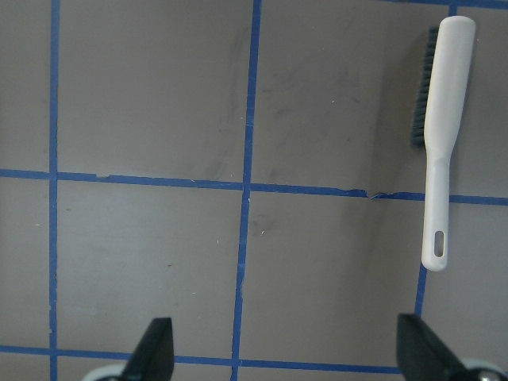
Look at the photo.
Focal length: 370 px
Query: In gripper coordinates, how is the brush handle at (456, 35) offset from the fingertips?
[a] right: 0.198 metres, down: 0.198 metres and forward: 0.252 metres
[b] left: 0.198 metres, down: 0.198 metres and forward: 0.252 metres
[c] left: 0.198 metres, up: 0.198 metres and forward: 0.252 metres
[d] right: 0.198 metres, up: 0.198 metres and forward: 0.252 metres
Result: [d]
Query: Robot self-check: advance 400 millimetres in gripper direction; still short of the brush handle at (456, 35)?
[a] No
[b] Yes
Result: [a]
